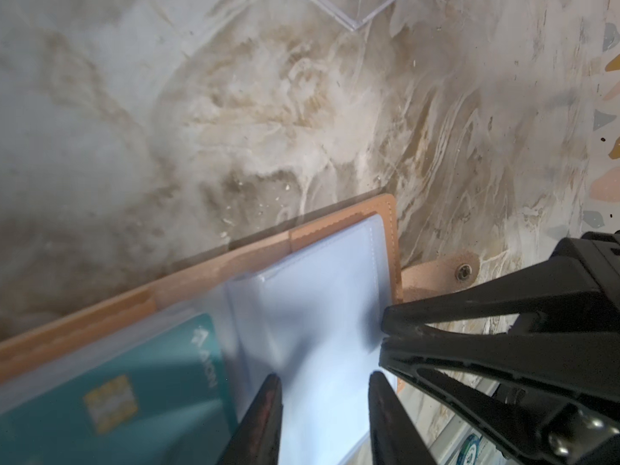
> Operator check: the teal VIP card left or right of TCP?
left
